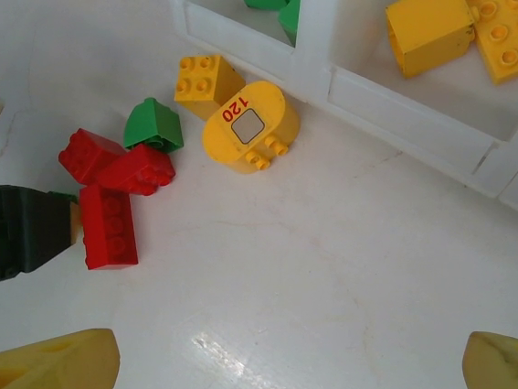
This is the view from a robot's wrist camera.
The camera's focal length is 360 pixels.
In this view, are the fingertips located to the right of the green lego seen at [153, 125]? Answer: yes
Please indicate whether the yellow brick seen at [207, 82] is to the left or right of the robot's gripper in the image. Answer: left
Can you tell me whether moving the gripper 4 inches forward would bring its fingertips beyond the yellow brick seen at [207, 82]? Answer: no
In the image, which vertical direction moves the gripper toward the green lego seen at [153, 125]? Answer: up
